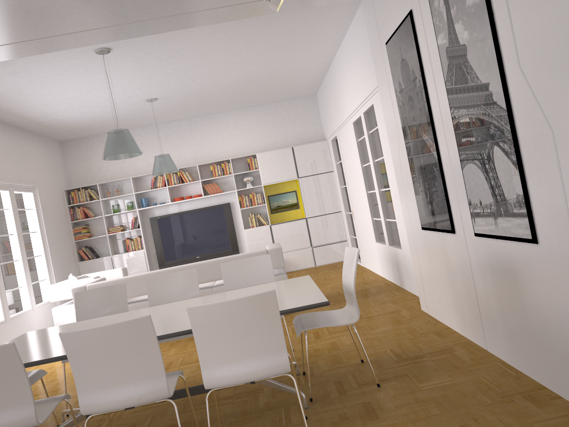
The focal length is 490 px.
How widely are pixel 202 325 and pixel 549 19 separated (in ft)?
7.32

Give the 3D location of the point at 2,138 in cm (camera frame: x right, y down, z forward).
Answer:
(-441, -101, 771)

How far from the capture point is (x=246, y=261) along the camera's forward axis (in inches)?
183

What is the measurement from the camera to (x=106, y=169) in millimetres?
10166

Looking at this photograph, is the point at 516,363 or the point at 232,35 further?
the point at 232,35

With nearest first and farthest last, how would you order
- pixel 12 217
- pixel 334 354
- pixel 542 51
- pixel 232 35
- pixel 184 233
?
pixel 542 51, pixel 334 354, pixel 232 35, pixel 12 217, pixel 184 233

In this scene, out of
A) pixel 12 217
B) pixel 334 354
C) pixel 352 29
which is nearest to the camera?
pixel 334 354

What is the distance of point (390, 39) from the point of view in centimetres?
446

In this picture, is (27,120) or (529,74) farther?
(27,120)

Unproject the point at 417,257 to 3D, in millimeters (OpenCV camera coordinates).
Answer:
(1337, 542, 4950)

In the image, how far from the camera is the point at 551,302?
268 centimetres

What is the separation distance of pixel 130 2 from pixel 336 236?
6.65 m

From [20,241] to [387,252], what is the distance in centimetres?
558

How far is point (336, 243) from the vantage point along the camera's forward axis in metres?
9.99

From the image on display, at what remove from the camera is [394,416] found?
2909 millimetres

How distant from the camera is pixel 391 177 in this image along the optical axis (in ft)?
19.4

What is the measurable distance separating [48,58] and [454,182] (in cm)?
466

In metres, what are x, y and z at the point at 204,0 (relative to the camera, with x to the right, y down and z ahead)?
(-0.73, -1.85, 4.51)

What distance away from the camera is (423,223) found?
4.50 meters

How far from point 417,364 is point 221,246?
269 inches

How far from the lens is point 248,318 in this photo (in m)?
2.59

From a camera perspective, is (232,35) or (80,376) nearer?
(80,376)

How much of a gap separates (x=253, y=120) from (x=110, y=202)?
3397 mm
